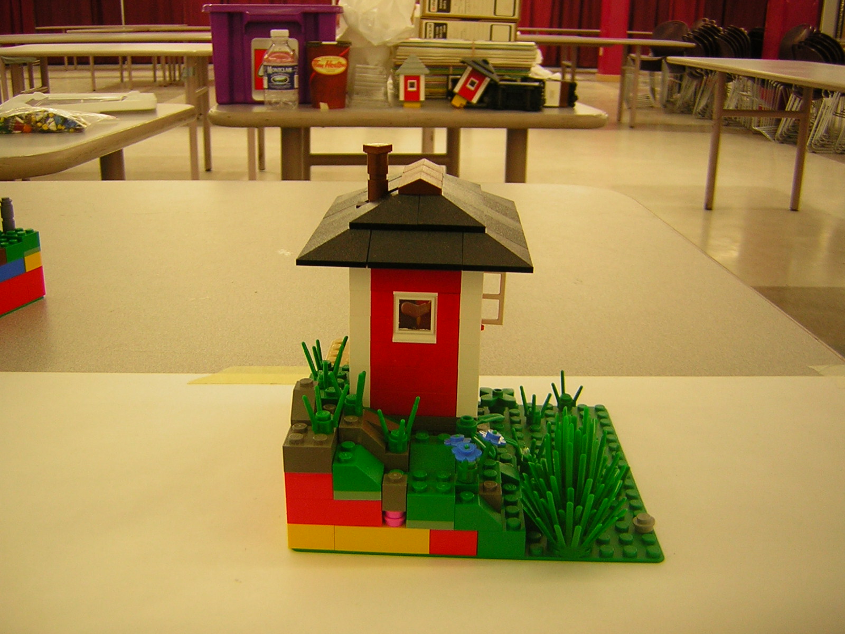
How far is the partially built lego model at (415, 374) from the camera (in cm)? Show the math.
Opposite edges: (387, 143), (387, 554)
Actual size: about 16.1 cm
Apparent size = 554 - 143 = 411 px
Focal length: about 880 px
Depth = focal length * actual size / apparent size = 880 * 16.1 / 411 = 34.5 cm
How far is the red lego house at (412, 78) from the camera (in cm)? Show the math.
Opposite edges: (414, 54), (407, 107)
Actual size: about 10.1 cm
Apparent size = sqrt((414 - 407)^2 + (107 - 54)^2) = 53 px
Depth = focal length * actual size / apparent size = 880 * 10.1 / 53 = 167.7 cm
